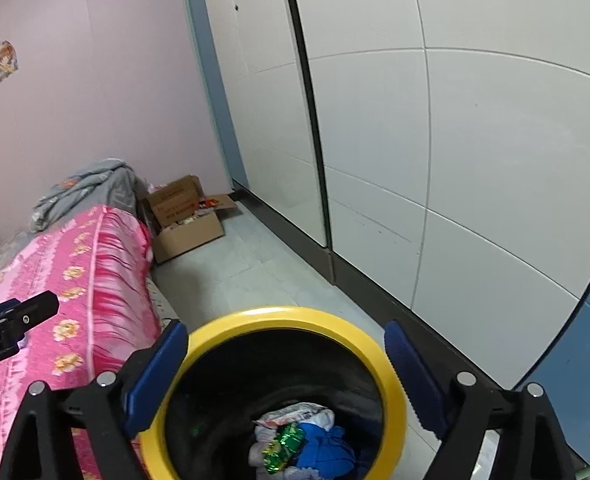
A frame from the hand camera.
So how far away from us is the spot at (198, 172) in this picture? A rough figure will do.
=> 170 centimeters
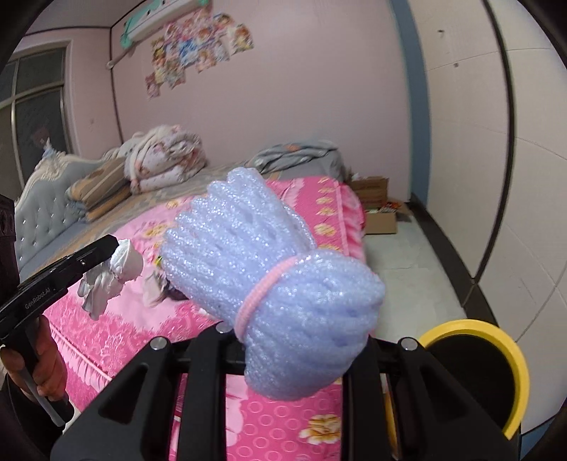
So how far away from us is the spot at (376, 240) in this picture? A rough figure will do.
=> 140 centimeters
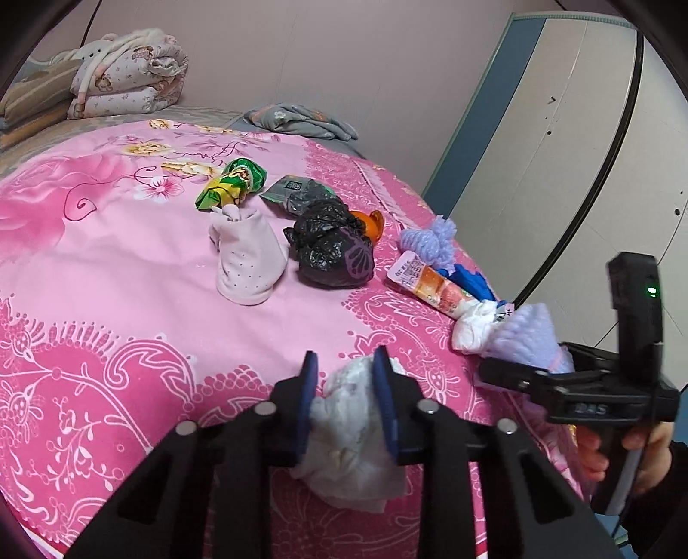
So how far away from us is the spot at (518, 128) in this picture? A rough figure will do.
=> 95 centimeters
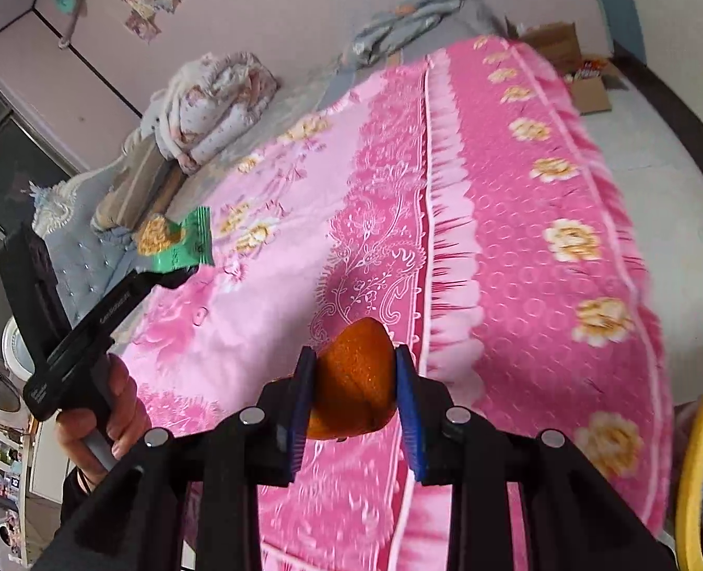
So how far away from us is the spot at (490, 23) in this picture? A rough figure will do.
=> 76 centimeters
